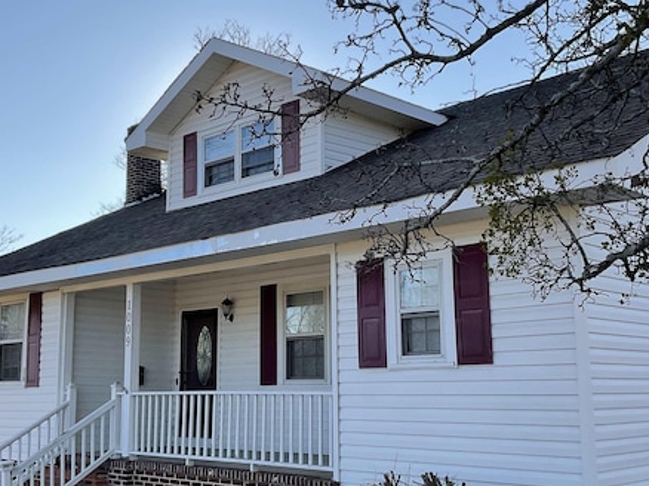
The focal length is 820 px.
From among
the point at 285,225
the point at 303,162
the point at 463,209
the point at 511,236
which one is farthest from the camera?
the point at 303,162

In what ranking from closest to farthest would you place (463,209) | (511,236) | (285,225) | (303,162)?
(511,236) → (463,209) → (285,225) → (303,162)

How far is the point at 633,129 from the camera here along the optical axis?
694 cm

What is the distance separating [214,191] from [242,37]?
13882mm

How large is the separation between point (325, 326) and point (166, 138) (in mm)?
4371

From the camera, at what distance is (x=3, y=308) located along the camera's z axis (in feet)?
43.4

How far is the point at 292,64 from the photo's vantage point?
10880mm

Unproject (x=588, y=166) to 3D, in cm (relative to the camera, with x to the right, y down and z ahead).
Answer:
(207, -60, 646)

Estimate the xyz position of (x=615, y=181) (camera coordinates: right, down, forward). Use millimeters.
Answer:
(2280, -481, 6463)

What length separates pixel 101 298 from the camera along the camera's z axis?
12599mm

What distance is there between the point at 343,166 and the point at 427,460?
14.1 feet

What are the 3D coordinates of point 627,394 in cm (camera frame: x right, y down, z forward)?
(275, 138, 748)

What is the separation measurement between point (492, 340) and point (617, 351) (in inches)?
43.6

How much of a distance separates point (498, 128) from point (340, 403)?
379cm

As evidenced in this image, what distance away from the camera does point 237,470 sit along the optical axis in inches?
375

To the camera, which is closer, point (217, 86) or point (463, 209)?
point (463, 209)

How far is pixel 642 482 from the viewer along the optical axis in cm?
752

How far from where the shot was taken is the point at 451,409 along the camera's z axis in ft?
25.5

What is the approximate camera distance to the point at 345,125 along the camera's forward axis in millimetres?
11114

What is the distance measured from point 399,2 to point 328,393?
460 centimetres

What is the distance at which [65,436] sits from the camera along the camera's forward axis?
10.4 m

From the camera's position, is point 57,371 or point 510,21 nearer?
point 510,21

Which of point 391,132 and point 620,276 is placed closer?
point 620,276
